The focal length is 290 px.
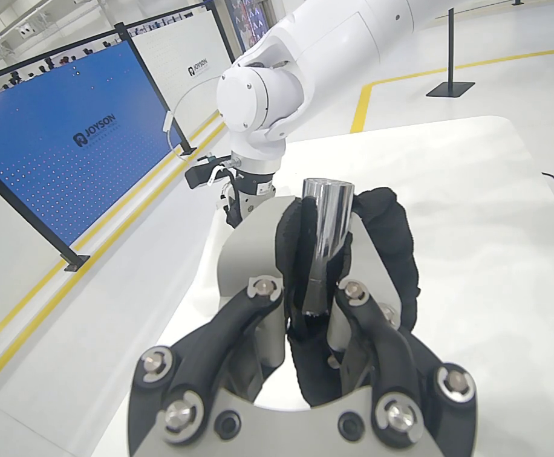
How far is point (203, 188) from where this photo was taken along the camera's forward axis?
2.261 metres

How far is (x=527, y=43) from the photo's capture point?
8.032 ft

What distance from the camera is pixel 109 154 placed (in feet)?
7.362

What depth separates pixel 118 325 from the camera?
4.682 feet

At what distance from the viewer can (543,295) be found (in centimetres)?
32.1

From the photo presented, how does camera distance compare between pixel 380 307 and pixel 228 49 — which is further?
pixel 228 49

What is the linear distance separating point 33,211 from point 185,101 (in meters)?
1.815

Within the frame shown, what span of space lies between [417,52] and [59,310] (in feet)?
13.506

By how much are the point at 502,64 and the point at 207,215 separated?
109.35 inches

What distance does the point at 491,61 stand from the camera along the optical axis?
2.399 m

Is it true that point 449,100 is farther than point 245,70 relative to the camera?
Yes

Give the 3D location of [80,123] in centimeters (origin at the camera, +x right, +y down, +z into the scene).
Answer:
(-138.7, -74.0, 204.1)

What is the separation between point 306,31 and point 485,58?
3.220m

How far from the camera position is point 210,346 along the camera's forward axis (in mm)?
74

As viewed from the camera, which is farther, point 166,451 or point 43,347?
point 43,347

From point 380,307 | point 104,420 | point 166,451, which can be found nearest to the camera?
point 166,451

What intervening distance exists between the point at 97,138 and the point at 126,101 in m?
0.439

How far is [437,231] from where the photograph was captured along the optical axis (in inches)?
17.68

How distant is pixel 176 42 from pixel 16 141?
1.829 metres

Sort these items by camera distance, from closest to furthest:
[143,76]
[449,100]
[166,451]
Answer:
[166,451], [449,100], [143,76]

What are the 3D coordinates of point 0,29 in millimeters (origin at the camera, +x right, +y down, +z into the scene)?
(-4490, -3202, 4376)

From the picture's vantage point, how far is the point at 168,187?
2521 mm

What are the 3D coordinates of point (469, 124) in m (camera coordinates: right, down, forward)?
(0.448, -0.242, 0.635)
